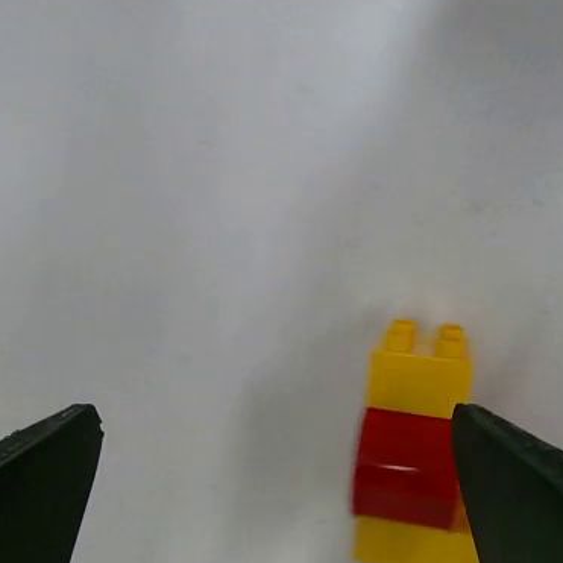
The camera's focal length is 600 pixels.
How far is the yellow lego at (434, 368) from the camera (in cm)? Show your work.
Physical span ≈ 3.1 cm
Endpoints: (371, 362), (471, 373)
Span in pixels = sqrt((471 - 371)^2 + (373 - 362)^2) = 101 px
Distance = focal length * physical span / span in pixels = 600 * 3.1 / 101 = 18.4 cm
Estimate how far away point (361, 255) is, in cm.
22.8
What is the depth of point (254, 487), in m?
0.269
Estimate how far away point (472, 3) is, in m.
0.196
